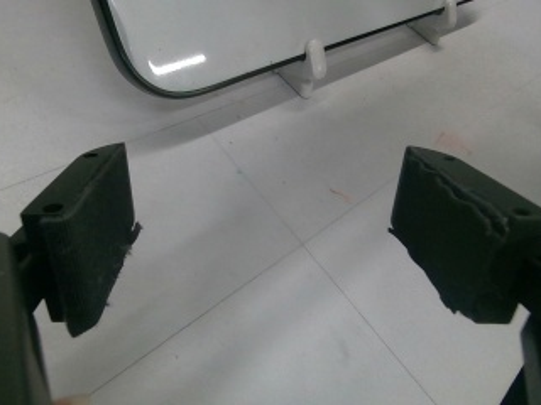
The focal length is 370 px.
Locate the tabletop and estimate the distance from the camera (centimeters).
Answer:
[239,336], 15.0 centimeters

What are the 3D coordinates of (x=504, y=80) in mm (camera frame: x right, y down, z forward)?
(209, -110, 345)

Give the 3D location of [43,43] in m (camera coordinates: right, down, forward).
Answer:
(-0.131, -0.092, 0.201)

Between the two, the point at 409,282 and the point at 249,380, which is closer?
the point at 249,380

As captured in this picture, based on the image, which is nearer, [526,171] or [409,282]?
[409,282]

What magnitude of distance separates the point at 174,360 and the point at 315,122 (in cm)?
16.2

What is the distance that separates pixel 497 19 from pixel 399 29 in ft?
0.517

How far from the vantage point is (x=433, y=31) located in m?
0.330

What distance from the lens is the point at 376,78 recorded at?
28.4 centimetres

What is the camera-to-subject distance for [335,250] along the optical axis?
18.8cm

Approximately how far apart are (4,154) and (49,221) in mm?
124

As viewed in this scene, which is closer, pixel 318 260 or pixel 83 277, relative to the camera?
pixel 83 277

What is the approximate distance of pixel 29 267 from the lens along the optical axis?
0.070m

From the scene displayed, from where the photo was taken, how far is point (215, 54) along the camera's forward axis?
0.181 metres

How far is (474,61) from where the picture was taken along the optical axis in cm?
34.8

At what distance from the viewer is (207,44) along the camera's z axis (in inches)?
6.95

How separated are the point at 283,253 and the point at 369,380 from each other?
6.5cm

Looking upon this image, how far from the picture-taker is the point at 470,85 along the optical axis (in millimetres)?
322
